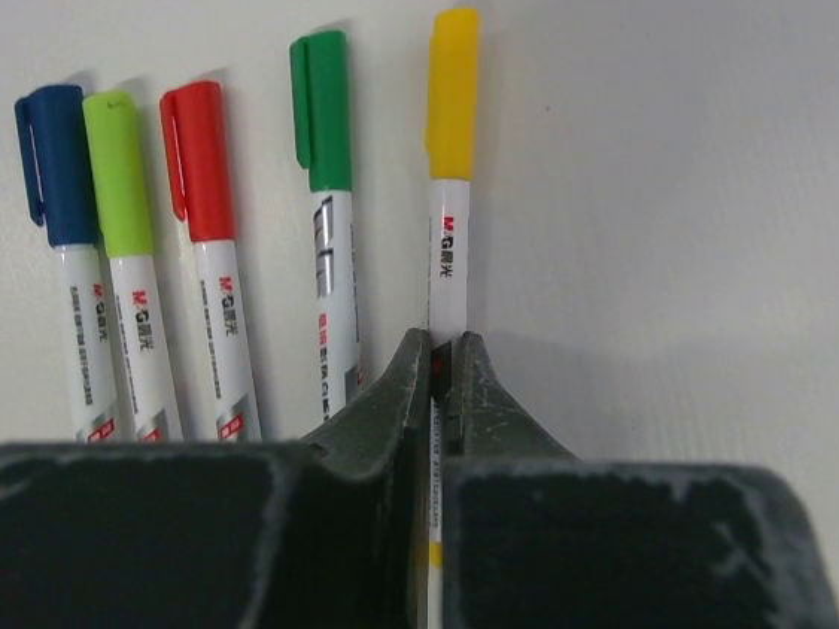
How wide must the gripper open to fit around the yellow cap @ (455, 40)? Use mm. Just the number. 12
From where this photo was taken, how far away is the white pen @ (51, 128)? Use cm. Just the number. 14.6
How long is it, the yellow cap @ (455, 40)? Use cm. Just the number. 4.1
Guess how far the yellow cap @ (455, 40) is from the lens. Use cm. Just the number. 14.2
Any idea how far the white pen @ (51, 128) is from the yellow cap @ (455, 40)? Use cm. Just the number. 10.4
